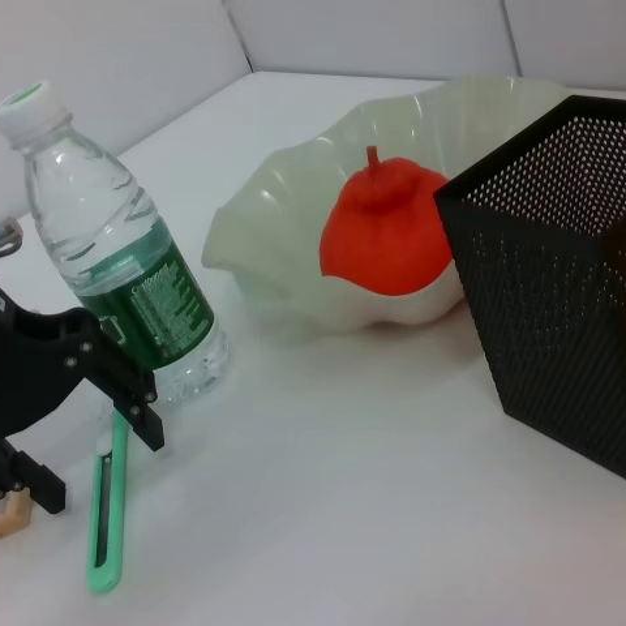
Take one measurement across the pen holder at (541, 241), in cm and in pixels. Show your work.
Actual size ≈ 12.4 cm
Edge pixels: (552, 110), (552, 437)
Apparent size = 437 − 110 = 327 px
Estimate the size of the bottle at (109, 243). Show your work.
Actual size ≈ 17.8 cm
Edge pixels: (16, 93), (201, 390)
Apparent size = √((201 − 16)² + (390 − 93)²) = 350 px
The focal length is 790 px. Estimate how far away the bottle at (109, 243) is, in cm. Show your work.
Distance from the camera = focal length × actual size ÷ apparent size = 790 × 17.8 ÷ 350 = 40.2 cm
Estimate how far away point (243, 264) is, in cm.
44.7
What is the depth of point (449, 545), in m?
0.295
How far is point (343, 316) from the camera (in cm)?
39.7
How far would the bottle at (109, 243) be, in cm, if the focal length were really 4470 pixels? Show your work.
Distance from the camera = focal length × actual size ÷ apparent size = 4470 × 17.8 ÷ 350 = 227.3 cm
